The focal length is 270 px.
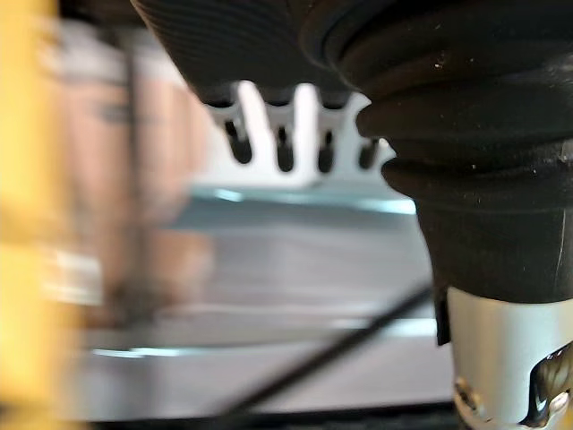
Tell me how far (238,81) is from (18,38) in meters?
0.131

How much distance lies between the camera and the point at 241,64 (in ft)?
0.252

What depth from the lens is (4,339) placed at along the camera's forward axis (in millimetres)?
137

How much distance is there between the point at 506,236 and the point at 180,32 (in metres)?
0.081

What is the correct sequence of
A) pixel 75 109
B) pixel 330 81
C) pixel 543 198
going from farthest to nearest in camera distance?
pixel 75 109, pixel 330 81, pixel 543 198

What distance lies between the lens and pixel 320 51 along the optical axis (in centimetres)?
5.8

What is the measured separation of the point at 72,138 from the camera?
202 mm

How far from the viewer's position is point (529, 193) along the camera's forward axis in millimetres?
40

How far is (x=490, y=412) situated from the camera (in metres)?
0.054

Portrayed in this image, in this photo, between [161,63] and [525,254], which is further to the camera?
[161,63]

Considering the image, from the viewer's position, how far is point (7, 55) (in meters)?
0.125

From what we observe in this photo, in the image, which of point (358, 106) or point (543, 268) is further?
point (358, 106)

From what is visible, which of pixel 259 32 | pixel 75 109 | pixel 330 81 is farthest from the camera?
pixel 75 109

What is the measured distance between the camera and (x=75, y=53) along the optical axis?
0.180m

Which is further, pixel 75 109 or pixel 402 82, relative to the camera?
pixel 75 109

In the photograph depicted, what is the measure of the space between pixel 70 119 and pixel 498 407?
10.69 inches

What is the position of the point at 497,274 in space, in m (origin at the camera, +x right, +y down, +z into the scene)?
(0.036, 0.009, 0.048)

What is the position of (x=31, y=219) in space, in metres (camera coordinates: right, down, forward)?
(-0.149, -0.002, 0.153)

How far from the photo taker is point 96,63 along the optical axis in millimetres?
188

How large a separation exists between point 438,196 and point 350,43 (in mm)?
34

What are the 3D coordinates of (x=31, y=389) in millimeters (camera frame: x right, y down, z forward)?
(-156, 98, 159)

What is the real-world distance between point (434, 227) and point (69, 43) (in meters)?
0.244

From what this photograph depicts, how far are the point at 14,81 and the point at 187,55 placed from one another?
0.125 meters
